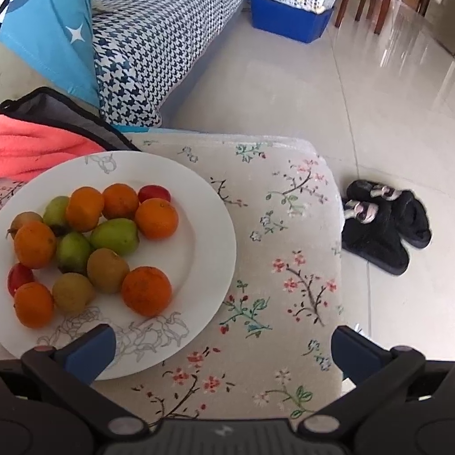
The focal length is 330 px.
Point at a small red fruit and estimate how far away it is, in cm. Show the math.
Location: (149, 191)
Edges: (138, 193), (169, 193)
Size in the image = 169 - 138 = 31 px
Actual size: about 2.5 cm
Depth = focal length * actual size / size in the image = 330 * 2.5 / 31 = 26.6 cm
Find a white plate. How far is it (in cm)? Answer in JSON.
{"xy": [196, 258], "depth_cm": 24.2}
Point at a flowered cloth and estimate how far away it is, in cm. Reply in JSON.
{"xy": [261, 359], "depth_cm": 21.2}
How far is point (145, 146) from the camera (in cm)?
32.5
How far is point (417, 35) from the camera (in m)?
2.045
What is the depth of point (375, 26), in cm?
171.6
